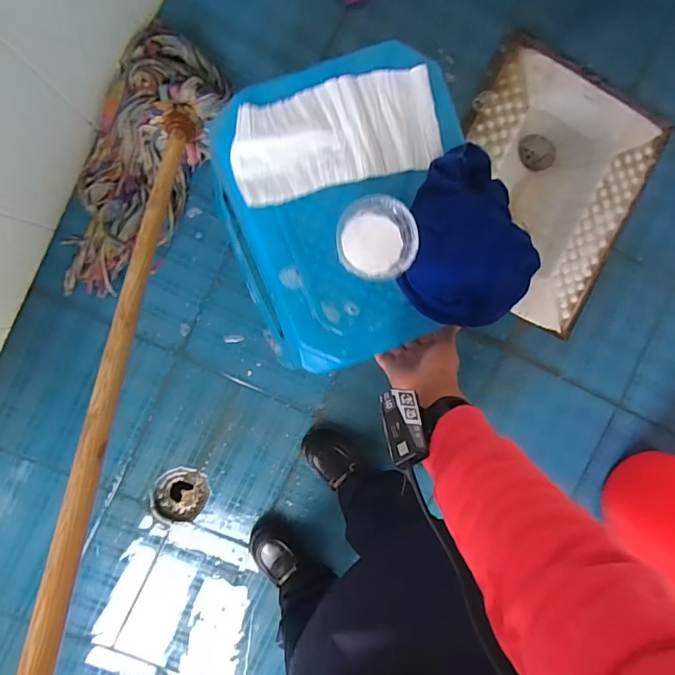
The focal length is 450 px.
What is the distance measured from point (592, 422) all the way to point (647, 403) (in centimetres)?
13.3

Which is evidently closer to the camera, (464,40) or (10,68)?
(10,68)

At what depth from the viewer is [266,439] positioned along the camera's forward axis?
924 mm

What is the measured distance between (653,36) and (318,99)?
0.899m

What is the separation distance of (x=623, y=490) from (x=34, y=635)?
1.053 metres

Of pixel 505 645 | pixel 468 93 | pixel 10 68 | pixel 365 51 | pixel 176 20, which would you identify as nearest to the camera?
pixel 505 645

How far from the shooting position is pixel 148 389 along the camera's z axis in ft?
2.908

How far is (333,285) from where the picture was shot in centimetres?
46.9

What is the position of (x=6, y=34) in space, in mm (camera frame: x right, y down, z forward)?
(-547, -501, 744)

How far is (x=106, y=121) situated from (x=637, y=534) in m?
1.267

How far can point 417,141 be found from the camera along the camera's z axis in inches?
18.30

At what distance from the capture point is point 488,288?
1.498 feet

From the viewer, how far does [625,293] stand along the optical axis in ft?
3.207

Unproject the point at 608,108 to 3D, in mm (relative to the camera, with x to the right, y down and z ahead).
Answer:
(572, -482, 948)

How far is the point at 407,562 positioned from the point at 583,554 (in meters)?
0.373

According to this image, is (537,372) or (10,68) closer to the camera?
(10,68)

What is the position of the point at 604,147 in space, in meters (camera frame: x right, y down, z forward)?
(0.570, -0.405, 0.961)

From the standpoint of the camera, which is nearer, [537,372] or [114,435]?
[114,435]

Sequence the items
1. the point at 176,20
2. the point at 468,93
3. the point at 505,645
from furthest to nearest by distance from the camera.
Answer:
the point at 468,93
the point at 176,20
the point at 505,645

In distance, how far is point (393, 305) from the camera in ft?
1.561

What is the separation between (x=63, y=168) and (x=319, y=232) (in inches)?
22.84

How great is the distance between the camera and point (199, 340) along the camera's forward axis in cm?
88.3

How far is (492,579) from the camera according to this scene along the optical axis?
1.041 feet
